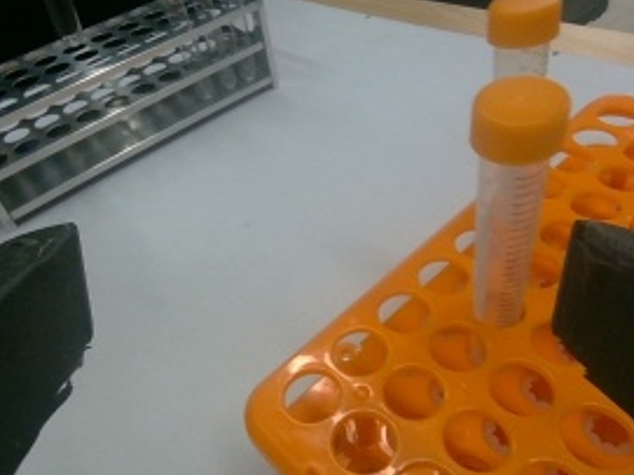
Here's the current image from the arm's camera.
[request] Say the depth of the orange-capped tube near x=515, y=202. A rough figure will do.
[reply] 131 mm
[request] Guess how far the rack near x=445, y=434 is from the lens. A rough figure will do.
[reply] 148 mm
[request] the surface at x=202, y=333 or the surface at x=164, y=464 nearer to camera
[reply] The surface at x=164, y=464
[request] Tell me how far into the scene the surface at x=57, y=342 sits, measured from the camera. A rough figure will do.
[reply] 77 mm
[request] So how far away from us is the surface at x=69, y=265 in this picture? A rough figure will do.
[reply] 81 mm
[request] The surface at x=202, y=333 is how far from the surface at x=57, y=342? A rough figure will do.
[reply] 176 mm
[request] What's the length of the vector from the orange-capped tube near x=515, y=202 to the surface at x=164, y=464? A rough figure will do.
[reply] 166 mm
